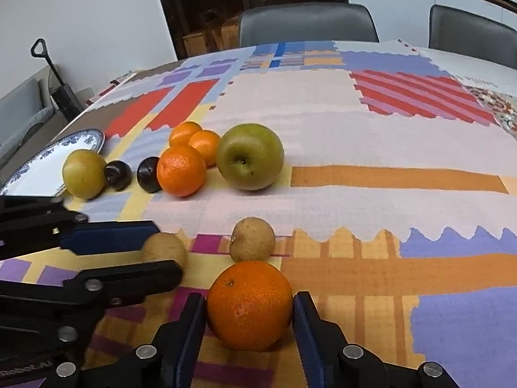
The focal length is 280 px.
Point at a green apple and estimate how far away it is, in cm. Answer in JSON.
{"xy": [250, 153], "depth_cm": 17.7}
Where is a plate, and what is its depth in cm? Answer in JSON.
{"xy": [43, 169], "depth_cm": 32.8}
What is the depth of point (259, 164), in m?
0.18
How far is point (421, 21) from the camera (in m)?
0.74
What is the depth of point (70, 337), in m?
0.08
